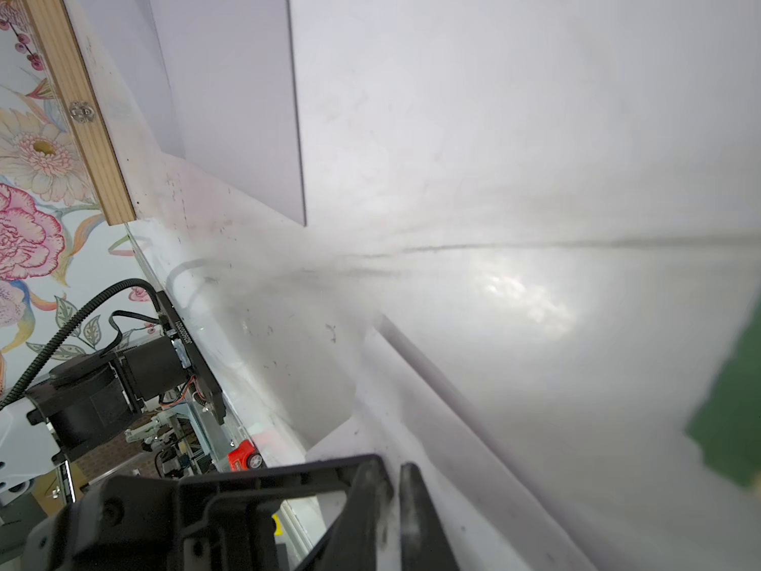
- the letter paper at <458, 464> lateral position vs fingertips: right: 20 millimeters
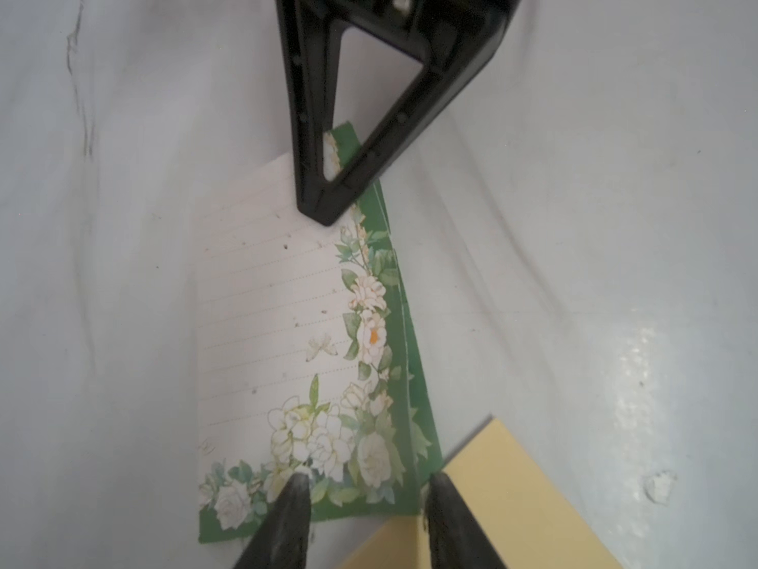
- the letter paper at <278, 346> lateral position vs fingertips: left: 36 millimeters
